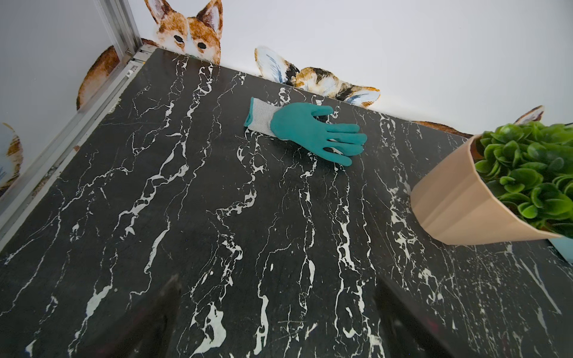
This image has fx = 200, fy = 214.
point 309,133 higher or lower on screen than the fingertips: Higher.
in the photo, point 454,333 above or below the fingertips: Below.
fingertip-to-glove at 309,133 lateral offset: Right: 5.2 cm.
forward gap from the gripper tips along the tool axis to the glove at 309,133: 28.4 cm.
